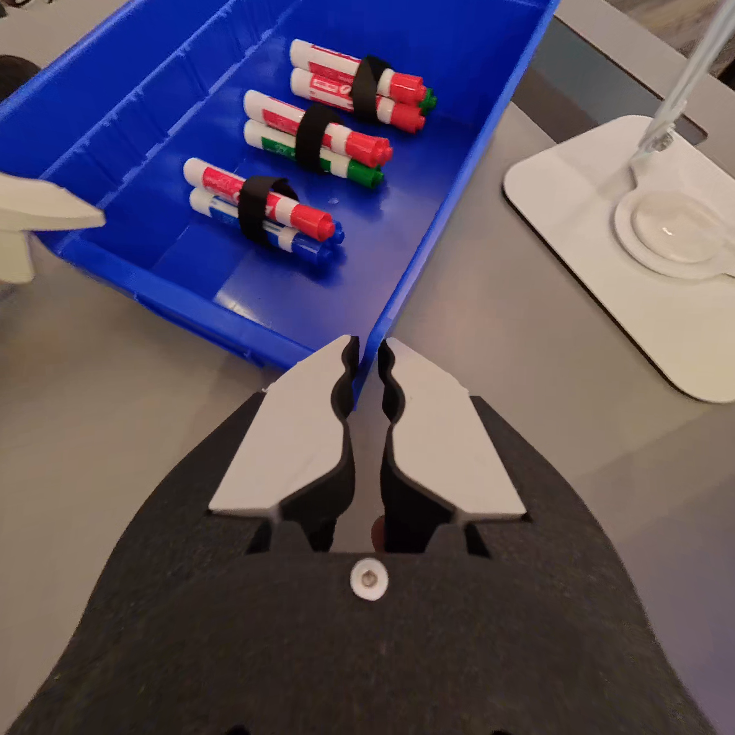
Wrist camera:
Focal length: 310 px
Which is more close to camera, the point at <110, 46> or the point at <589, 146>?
point at <110, 46>
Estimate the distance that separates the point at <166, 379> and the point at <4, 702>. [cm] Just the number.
17.6
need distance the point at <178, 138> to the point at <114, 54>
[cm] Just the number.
4.5
